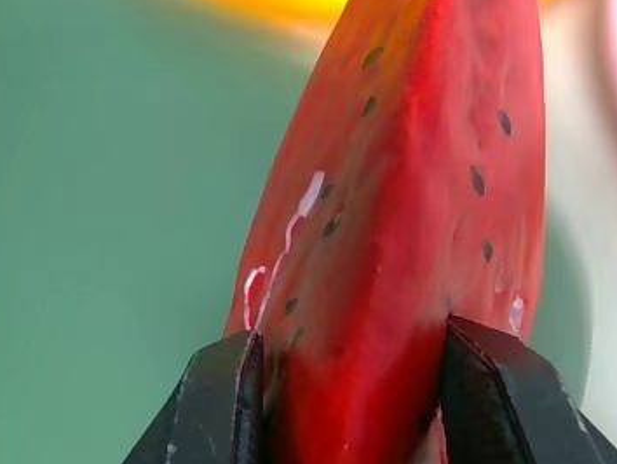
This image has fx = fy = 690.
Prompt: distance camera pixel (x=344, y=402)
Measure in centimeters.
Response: Roughly 7.2 centimetres.

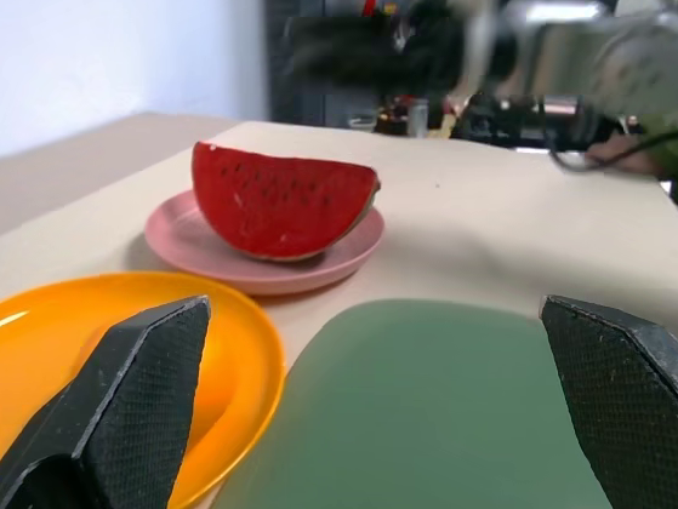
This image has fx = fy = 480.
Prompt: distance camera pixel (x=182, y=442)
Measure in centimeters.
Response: Roughly 8.3 centimetres.

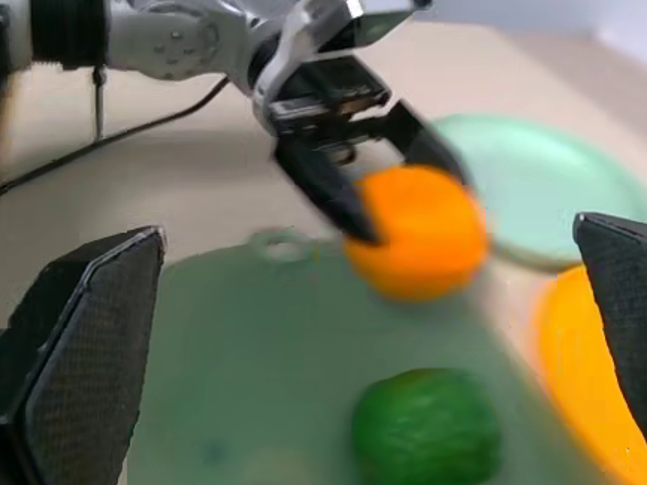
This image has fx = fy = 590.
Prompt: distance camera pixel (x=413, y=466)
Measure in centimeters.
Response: Roughly 23.8 centimetres.

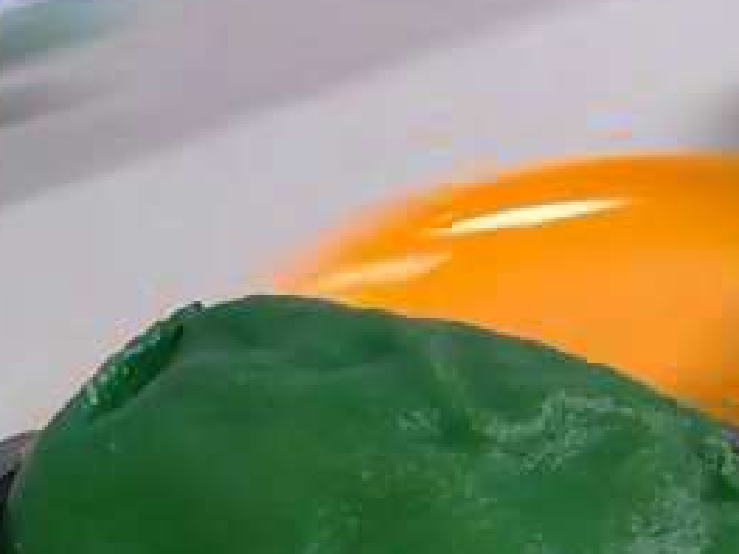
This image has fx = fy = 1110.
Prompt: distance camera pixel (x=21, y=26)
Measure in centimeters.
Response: Roughly 49.8 centimetres.

